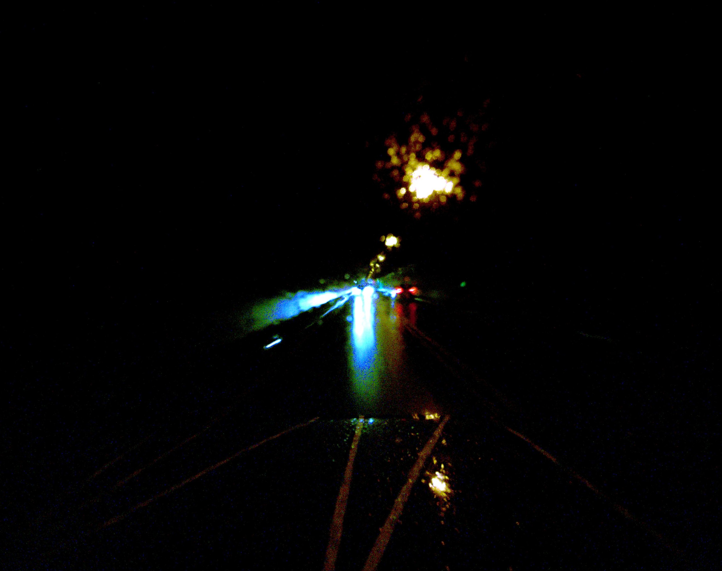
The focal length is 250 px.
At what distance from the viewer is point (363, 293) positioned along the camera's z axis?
3723cm

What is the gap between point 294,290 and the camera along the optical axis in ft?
41.9

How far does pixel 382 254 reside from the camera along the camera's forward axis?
27.9 meters

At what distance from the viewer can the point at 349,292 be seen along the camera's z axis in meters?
51.0

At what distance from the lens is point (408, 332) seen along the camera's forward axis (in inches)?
341

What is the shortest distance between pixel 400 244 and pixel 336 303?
7865 millimetres

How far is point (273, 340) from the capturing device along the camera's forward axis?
7283 mm

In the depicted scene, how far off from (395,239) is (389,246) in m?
3.03

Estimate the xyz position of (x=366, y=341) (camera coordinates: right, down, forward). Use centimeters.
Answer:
(12, 156, 742)

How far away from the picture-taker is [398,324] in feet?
33.6

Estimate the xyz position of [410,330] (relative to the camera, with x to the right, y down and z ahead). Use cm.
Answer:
(170, 150, 897)

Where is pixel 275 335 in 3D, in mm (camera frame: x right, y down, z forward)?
(-2762, 1496, 8013)

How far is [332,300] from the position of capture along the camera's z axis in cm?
2581

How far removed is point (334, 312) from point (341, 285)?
24.3 metres

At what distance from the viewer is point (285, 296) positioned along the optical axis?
11257mm
